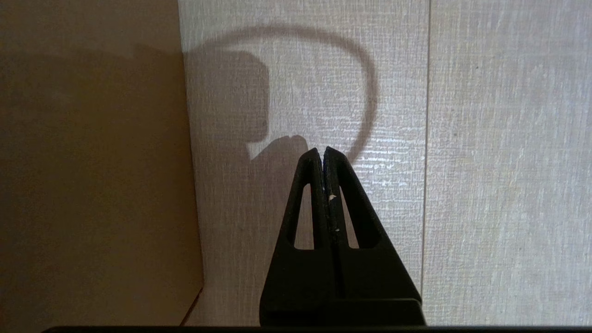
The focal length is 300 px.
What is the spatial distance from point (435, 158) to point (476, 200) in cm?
4.2

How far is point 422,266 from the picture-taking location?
0.666 ft

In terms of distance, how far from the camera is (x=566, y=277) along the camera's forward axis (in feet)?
0.67

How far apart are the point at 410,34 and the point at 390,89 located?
3.5cm

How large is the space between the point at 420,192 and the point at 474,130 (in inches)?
2.08

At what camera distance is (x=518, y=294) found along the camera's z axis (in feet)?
0.68

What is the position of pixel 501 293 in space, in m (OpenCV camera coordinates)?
(0.143, 0.089, 0.207)

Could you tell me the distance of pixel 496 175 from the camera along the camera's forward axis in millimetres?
195

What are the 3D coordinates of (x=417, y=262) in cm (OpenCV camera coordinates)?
(8.2, 6.5, 20.2)

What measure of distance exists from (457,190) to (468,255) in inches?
1.85

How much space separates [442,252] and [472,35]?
0.468ft

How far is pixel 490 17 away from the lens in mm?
183

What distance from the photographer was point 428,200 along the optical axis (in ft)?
0.65

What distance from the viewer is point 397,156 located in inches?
7.55

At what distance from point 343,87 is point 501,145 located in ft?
0.36

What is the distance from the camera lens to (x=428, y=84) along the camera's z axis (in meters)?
0.19

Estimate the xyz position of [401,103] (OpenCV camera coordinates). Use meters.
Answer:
(0.065, -0.041, 0.187)

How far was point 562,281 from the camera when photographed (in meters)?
0.20
